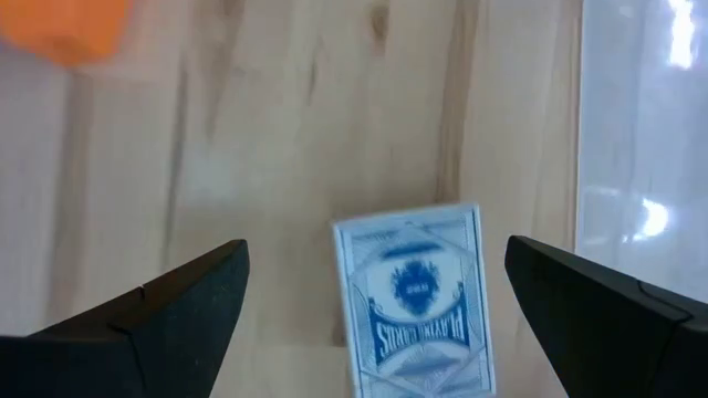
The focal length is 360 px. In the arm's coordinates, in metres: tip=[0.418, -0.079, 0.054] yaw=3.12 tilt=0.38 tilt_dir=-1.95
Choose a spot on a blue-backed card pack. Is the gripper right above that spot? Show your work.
Blue-backed card pack: at (418, 299)
Spot straight below the gripper: (362, 240)
Error right in the image ~ 0.026 m
Error up in the image ~ -0.026 m
Image right, in the arm's axes = (cos(yaw), sin(yaw)) = (cos(3.12), sin(3.12)) = (-1.000, 0.022)
Image up, in the arm's axes = (-sin(yaw), cos(yaw)) = (-0.022, -1.000)
Move = error right * image right + error up * image up = 0.026 * (-1.000, 0.022) + (-0.026) * (-0.022, -1.000) = (-0.025, 0.027) m
Target = tip + move = (0.418, -0.079) + (-0.025, 0.027) = (0.393, -0.052) m
Length of the move = sqrt((-0.025)**2 + 0.027**2) = 0.037 m
Lined up (within 0.02 m)? 0.037 >= 0.02, so no
